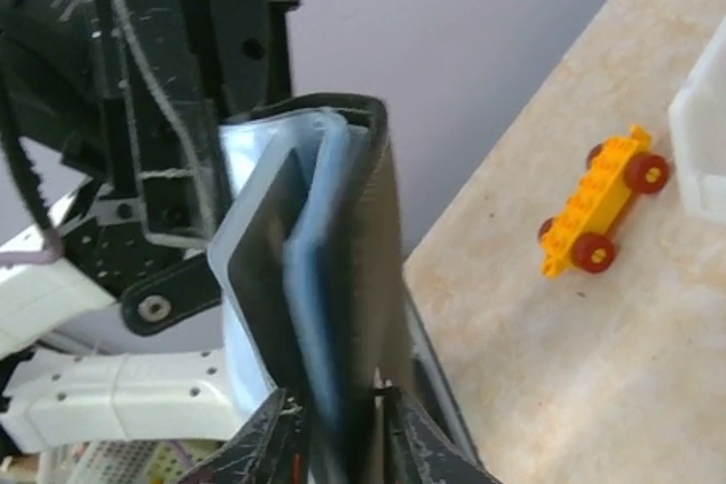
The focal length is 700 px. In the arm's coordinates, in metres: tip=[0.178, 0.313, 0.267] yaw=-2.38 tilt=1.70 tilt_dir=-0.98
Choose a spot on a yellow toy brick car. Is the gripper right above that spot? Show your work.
Yellow toy brick car: pixel (628, 171)
Spot straight below the gripper: below the image
Gap right in the image ≈ 0.031 m
Gap up in the image ≈ 0.322 m
Image right, in the arm's axes = (cos(yaw), sin(yaw)) = (cos(-2.38), sin(-2.38)) = (-0.724, -0.690)
Image up, in the arm's axes = (-sin(yaw), cos(yaw)) = (0.690, -0.724)
Move = gap right × image right + gap up × image up = 0.031 × (-0.724, -0.690) + 0.322 × (0.690, -0.724) = (0.200, -0.255) m
Target = tip + move = (0.178, 0.313) + (0.200, -0.255) = (0.378, 0.058) m
Length of the move = √(0.200² + (-0.255)²) = 0.324 m
Lined up (within 0.02 m)? 0.324 ≥ 0.02, so no
